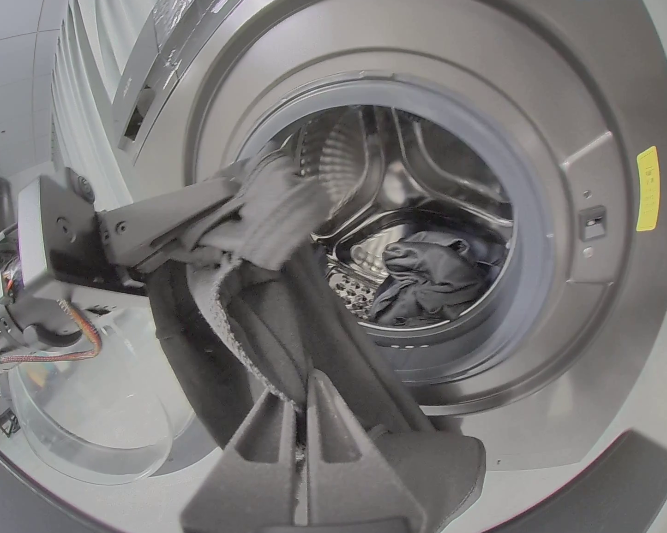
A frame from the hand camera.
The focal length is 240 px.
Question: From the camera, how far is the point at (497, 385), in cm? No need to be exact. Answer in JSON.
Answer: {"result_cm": 22}

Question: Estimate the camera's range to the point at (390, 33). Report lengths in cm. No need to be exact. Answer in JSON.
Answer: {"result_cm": 11}

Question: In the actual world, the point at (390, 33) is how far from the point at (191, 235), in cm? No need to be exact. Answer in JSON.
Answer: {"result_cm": 17}

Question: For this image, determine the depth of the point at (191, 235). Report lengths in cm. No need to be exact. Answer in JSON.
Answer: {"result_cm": 10}

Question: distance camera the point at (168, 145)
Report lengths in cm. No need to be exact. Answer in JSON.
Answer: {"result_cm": 23}

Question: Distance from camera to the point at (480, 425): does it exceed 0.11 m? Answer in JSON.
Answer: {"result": true}

